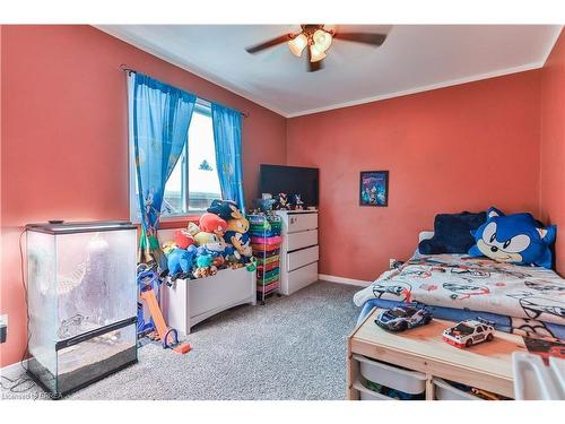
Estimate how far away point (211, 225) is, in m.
2.62
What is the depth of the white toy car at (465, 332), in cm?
120.0
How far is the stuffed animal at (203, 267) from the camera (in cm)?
239.3
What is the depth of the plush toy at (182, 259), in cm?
234.6
